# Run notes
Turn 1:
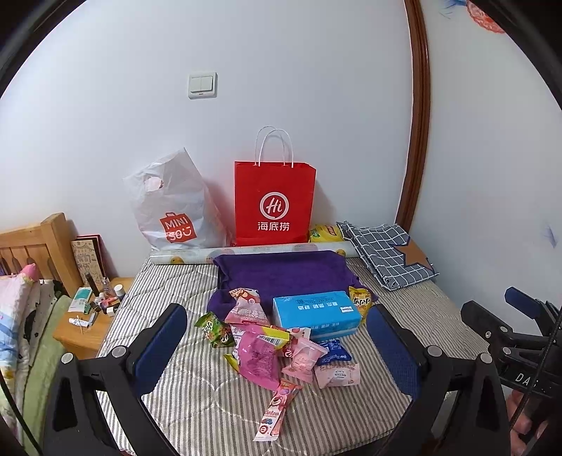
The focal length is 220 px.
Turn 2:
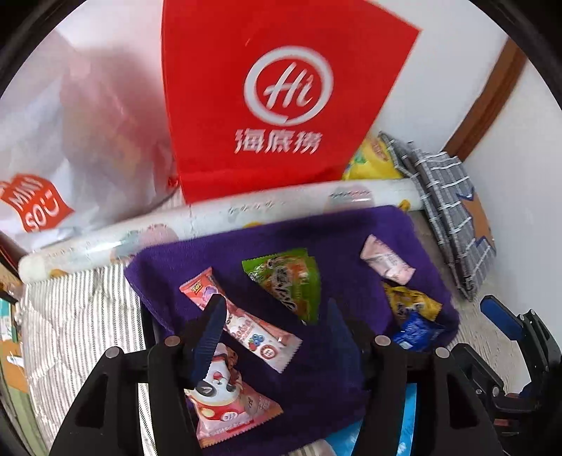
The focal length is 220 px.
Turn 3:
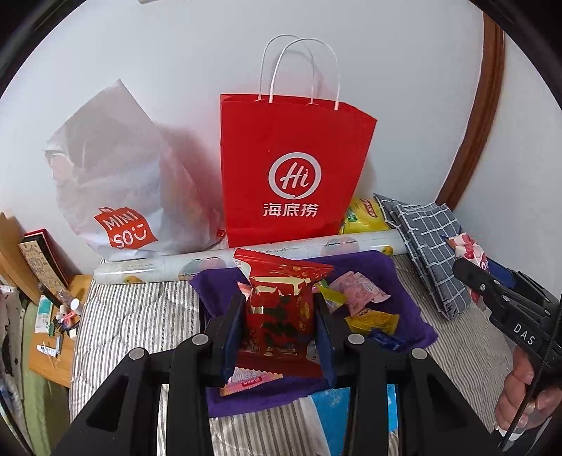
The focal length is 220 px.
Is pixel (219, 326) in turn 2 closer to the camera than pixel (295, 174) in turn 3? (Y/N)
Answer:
Y
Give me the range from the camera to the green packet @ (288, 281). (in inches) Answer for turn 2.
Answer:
7.1 inches
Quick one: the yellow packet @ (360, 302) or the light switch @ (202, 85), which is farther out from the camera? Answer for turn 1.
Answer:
The light switch
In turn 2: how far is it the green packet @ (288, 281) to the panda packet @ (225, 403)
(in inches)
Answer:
4.3 inches
